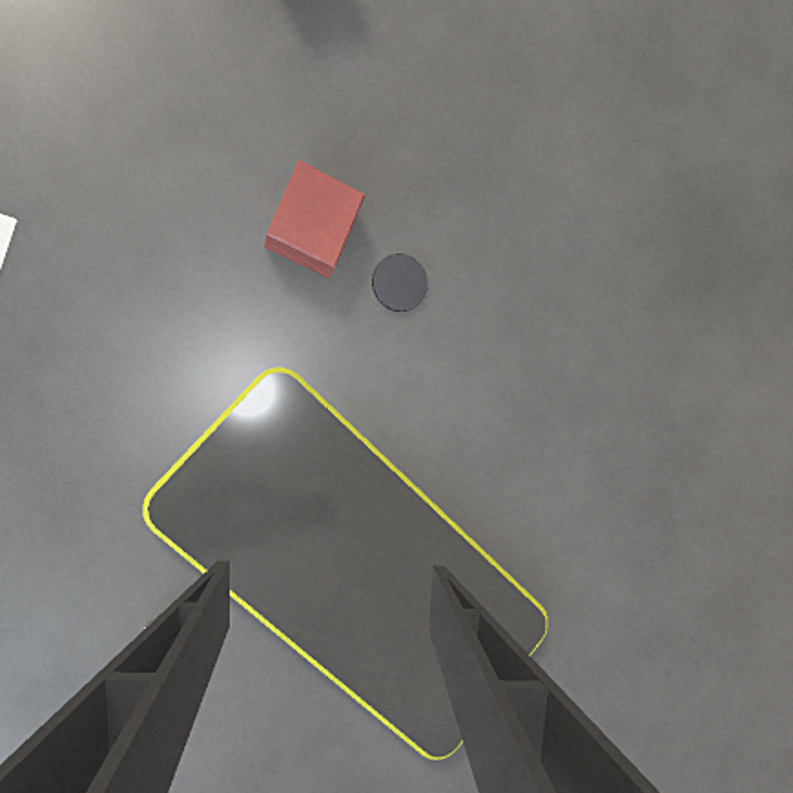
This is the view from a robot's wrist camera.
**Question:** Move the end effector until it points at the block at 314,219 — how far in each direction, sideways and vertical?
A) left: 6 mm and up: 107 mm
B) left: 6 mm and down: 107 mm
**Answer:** A

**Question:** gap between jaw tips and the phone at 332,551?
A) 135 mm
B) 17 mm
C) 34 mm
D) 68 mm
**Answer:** D

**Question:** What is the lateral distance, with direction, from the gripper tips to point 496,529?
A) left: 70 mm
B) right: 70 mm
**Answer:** B

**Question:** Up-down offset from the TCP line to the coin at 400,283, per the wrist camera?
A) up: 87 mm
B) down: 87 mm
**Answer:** A

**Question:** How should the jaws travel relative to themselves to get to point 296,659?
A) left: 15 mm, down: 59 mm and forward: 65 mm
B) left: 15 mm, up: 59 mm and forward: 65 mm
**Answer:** A

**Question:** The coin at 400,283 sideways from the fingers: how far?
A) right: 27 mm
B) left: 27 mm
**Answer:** A

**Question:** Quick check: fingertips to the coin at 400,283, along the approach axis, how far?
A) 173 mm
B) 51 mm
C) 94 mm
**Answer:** C

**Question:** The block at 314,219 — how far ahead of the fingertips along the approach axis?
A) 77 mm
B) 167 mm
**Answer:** A

